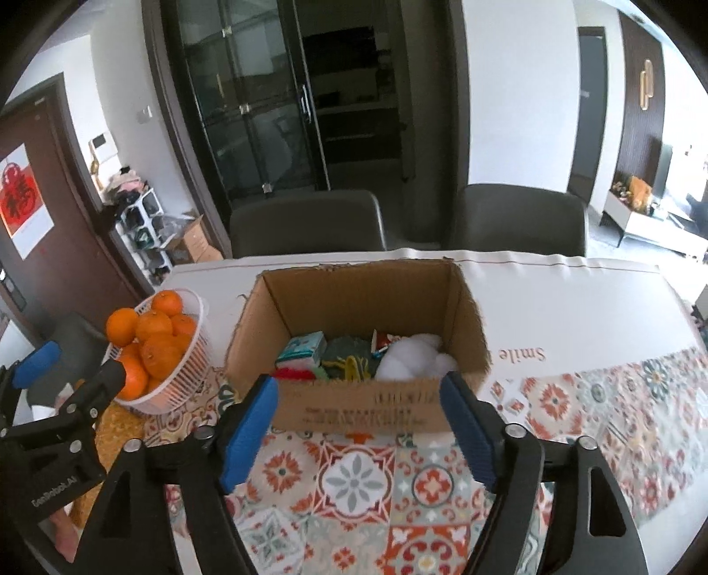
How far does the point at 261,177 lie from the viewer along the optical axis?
1383 millimetres

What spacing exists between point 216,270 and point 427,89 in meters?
1.289

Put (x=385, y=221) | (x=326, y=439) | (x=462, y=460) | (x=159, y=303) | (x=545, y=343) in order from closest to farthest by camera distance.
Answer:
(x=462, y=460) → (x=326, y=439) → (x=545, y=343) → (x=159, y=303) → (x=385, y=221)

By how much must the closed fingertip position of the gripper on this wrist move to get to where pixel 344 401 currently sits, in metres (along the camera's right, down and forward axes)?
(-0.013, 0.047, 0.096)

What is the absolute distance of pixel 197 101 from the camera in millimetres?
996

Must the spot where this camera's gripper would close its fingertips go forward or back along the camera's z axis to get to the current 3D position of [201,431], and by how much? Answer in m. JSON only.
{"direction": "back", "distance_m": 0.054}

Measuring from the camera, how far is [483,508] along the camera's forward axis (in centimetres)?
22.3

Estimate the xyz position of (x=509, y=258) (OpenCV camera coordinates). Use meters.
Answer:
(0.313, -0.095, 0.498)

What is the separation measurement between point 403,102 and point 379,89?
1.917 metres

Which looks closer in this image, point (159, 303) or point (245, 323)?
point (245, 323)

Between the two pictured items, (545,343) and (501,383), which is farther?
(545,343)

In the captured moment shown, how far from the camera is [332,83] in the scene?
2401 mm

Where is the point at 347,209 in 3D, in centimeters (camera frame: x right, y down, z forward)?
(-2.2, -19.7, 54.1)

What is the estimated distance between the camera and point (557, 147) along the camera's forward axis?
90.9 centimetres

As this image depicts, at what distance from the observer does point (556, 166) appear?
0.991 metres

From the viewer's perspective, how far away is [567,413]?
0.902 feet

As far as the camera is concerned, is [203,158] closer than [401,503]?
No

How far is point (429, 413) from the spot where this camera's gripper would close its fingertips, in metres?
0.146

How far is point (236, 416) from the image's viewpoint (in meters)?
0.087

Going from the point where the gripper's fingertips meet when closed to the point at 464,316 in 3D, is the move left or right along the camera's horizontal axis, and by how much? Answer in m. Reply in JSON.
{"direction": "right", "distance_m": 0.108}

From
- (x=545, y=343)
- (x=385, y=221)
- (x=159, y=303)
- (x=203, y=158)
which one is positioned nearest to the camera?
(x=545, y=343)

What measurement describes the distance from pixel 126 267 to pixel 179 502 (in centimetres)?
190.5

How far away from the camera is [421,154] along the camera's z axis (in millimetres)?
1311

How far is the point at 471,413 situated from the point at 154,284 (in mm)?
2239

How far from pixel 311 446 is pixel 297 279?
21.0 cm

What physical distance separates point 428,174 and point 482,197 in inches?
39.84

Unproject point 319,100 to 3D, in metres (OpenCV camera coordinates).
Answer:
(-0.451, -2.399, 2.530)
